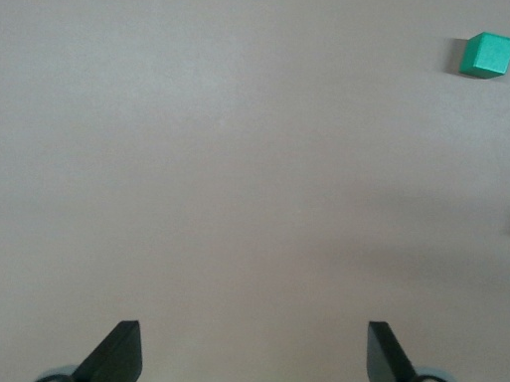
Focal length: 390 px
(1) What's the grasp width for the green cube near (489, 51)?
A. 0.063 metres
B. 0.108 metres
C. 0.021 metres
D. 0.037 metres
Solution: A.
